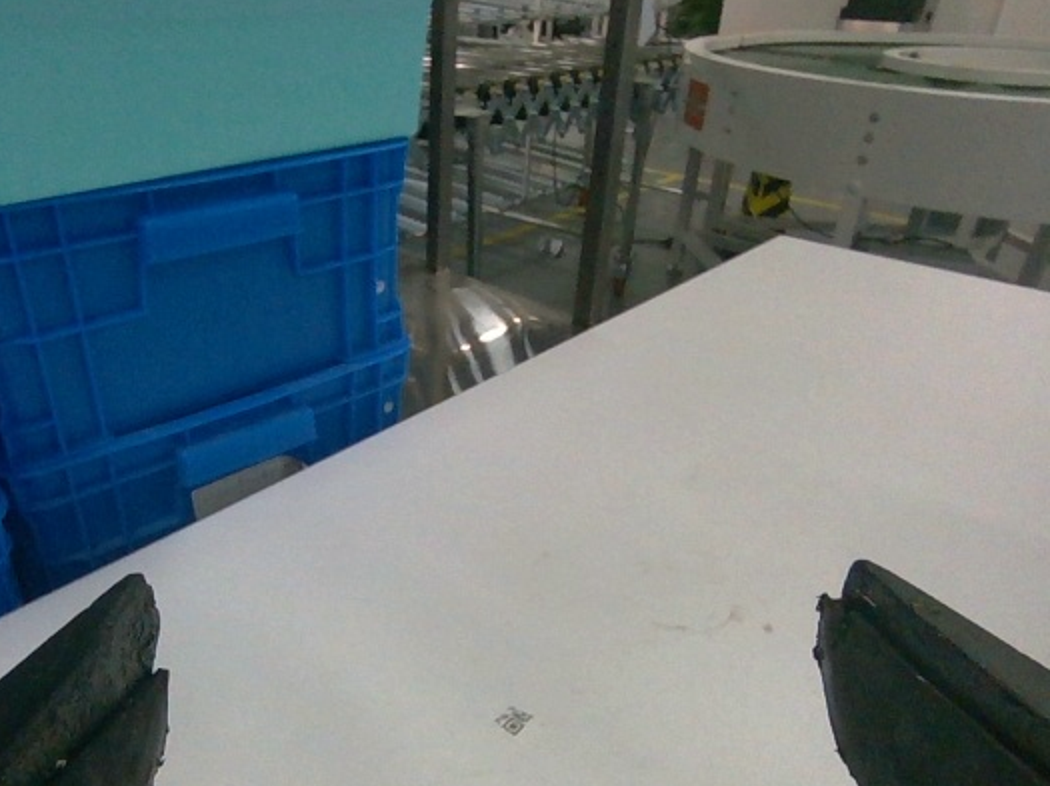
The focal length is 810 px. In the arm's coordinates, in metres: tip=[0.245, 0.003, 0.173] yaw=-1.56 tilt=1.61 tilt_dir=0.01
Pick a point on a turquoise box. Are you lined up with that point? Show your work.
Turquoise box: at (131, 75)
Where the gripper would land if lowered vertically: below the picture
Offset right in the picture ≈ -0.165 m
Offset up in the picture ≈ 0.388 m
Picture right, in the arm's axes = (cos(yaw), sin(yaw)) = (cos(-1.56), sin(-1.56)) = (0.011, -1.000)
Picture up, in the arm's axes = (-sin(yaw), cos(yaw)) = (1.000, 0.011)
Move = offset right · picture right + offset up · picture up = -0.165 · (0.011, -1.000) + 0.388 · (1.000, 0.011) = (0.386, 0.169) m
Goal = tip + move = (0.245, 0.003) + (0.386, 0.169) = (0.631, 0.172) m
Length of the move = √(0.386² + 0.169²) = 0.421 m
Lined up (within 0.02 m)? 0.421 ≥ 0.02, so no
